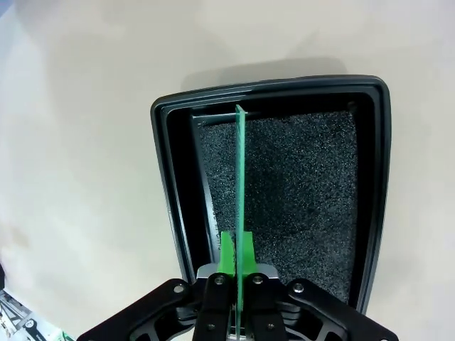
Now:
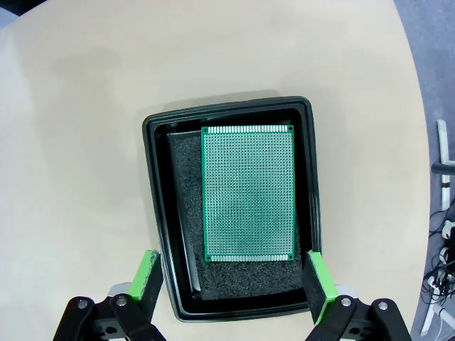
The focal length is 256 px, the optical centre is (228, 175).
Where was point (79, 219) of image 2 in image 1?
[101, 210]
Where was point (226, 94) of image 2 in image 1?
[269, 63]
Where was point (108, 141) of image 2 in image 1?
[124, 124]
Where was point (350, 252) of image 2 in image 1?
[407, 273]
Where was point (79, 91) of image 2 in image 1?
[89, 66]
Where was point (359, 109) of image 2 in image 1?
[445, 96]
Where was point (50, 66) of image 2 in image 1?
[58, 39]
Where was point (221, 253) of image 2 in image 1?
hidden
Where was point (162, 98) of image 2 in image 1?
[184, 70]
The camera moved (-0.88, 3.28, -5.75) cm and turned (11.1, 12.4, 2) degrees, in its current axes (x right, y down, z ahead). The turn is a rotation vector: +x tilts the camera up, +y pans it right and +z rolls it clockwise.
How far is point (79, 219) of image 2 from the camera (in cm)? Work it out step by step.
Same point in image 1: (101, 210)
Lens distortion: too large to triangulate
Depth ≈ 25.0 cm
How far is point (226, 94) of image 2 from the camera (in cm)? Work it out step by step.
Same point in image 1: (269, 63)
Lens distortion: too large to triangulate
Depth ≈ 22.9 cm
